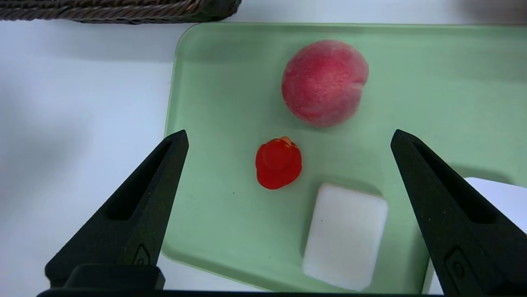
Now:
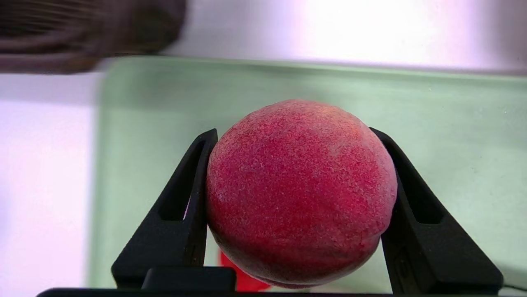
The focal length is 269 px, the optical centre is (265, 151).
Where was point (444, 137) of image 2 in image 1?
[421, 73]
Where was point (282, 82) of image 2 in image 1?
[306, 39]
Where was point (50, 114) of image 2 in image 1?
[140, 68]
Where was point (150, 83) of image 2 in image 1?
[213, 43]
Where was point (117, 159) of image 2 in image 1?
[187, 97]
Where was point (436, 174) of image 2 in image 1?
[415, 99]
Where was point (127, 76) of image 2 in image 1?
[197, 39]
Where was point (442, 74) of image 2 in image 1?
[421, 29]
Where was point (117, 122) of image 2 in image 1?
[188, 71]
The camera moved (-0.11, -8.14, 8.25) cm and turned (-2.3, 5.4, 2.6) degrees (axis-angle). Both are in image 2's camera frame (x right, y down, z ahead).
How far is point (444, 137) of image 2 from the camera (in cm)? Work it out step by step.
In image 1: (421, 73)
Lens distortion: small
Corrected for the turn = (421, 73) rotated by (2.3, -5.4, -2.6) degrees = (387, 59)
Disparity in y = 59 − 137 = -78 px
Pixels from centre = 59 − 151 = -92 px
Depth = (focal length × move down − pixels from centre × move ahead) / disparity = (269 × (-8.14) − (-92) × 8.25) / (-78) = (-2189.66 − (-759)) / (-78) = -1430.66 / (-78) = 18.3 cm
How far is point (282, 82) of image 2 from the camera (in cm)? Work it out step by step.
In image 1: (306, 39)
Lens distortion: small
Corrected for the turn = (306, 39) rotated by (2.3, -5.4, -2.6) degrees = (275, 26)
Disparity in y = 26 − 82 = -56 px
Pixels from centre = 26 − 151 = -125 px
Depth = (focal length × move down − pixels from centre × move ahead) / disparity = (269 × (-8.14) − (-125) × 8.25) / (-56) = (-2189.66 − (-1031.25)) / (-56) = -1158.41 / (-56) = 20.7 cm
